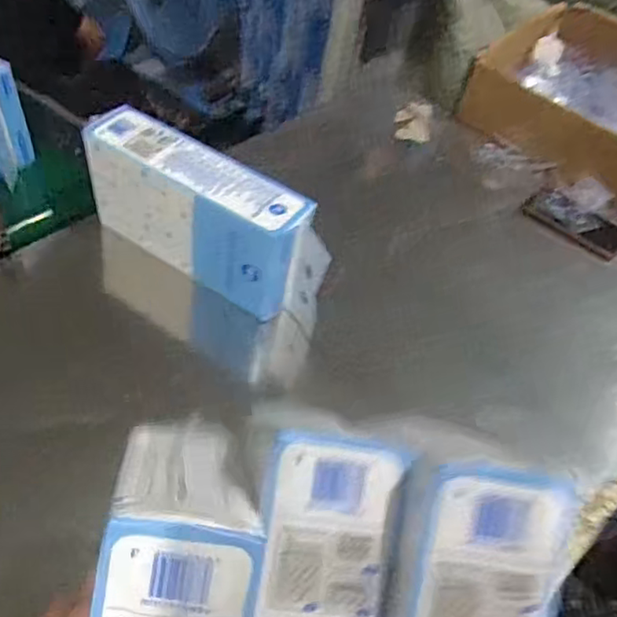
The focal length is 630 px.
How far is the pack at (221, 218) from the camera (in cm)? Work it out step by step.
Edges: (83, 135), (329, 267)
Actual span: about 38.5 cm
Span in pixels = sqrt((329 - 83)^2 + (267 - 135)^2) = 279 px
Depth = focal length * actual span / span in pixels = 630 * 38.5 / 279 = 86.9 cm
